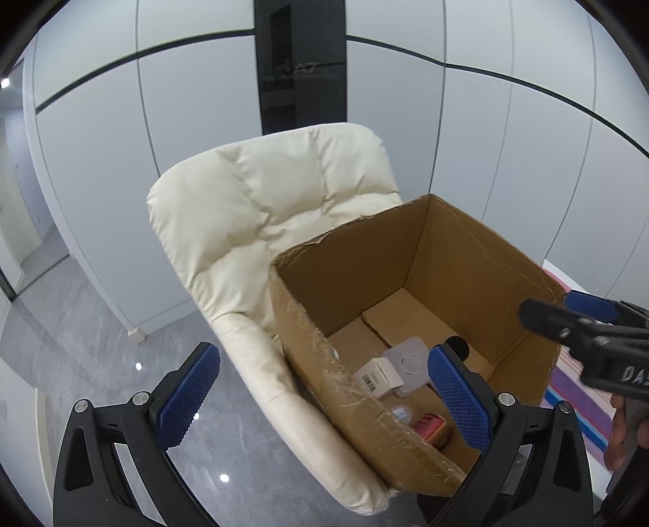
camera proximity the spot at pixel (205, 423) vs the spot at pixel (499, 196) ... the spot at pixel (205, 423)
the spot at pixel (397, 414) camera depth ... 303 mm
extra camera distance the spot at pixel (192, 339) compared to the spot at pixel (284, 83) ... 232 mm
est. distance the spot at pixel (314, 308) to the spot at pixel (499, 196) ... 1358 mm
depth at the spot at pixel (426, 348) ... 362 mm
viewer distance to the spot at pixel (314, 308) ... 335 mm
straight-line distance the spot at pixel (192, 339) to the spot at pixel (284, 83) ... 1035 mm
